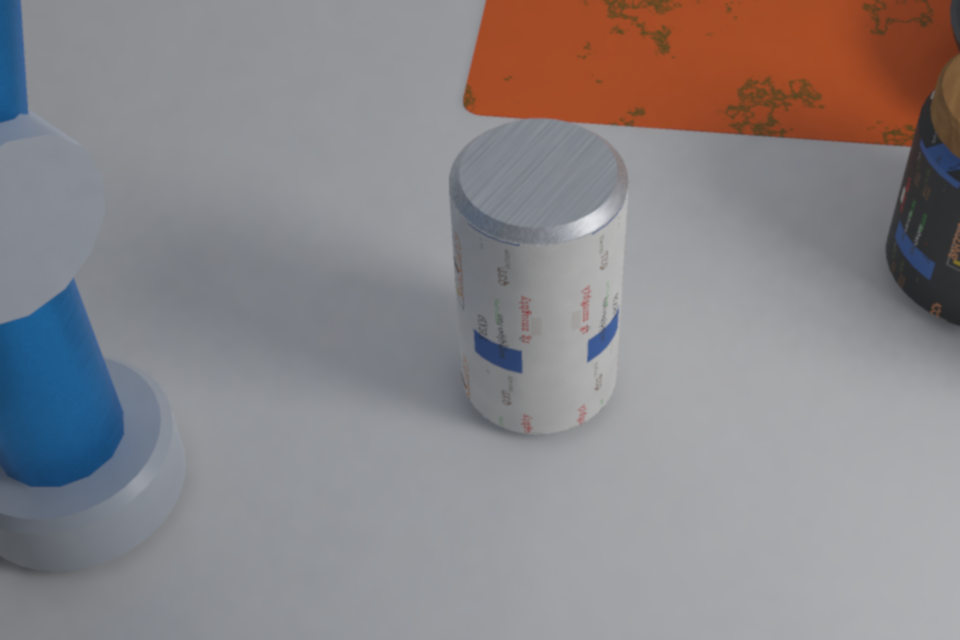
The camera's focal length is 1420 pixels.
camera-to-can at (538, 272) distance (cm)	51.2
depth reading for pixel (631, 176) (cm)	69.1
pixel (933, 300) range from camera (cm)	61.4
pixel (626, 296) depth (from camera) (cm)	64.0
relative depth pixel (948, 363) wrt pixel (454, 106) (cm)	-12.0
